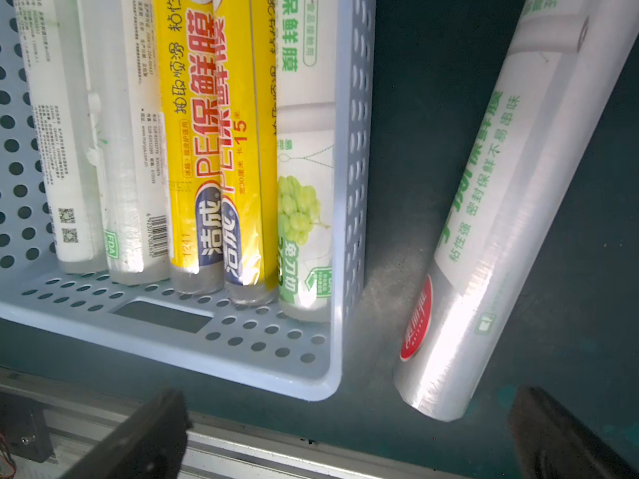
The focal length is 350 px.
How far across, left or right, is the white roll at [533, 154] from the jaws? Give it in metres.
0.084 metres to the right
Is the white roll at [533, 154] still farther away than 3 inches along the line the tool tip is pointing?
yes
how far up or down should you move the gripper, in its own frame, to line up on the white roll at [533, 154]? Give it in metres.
0.041 metres up
